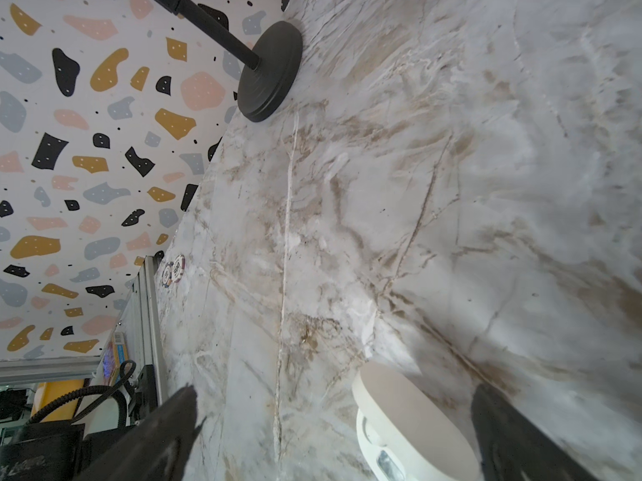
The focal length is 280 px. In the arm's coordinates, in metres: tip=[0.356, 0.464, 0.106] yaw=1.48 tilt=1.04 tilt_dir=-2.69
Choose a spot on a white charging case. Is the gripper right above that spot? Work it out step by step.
White charging case: at (419, 456)
Spot straight below the gripper: (392, 392)
Error right in the image ~ 0.013 m
Error up in the image ~ -0.019 m
Image right, in the arm's axes = (cos(yaw), sin(yaw)) = (cos(1.48), sin(1.48)) = (0.091, 0.996)
Image up, in the arm's axes = (-sin(yaw), cos(yaw)) = (-0.996, 0.091)
Move = error right * image right + error up * image up = 0.013 * (0.091, 0.996) + (-0.019) * (-0.996, 0.091) = (0.020, 0.011) m
Goal = tip + move = (0.356, 0.464) + (0.020, 0.011) = (0.376, 0.475) m
Distance to move = sqrt(0.020**2 + 0.011**2) = 0.023 m
Lined up (within 0.02 m)? 0.023 >= 0.02, so no
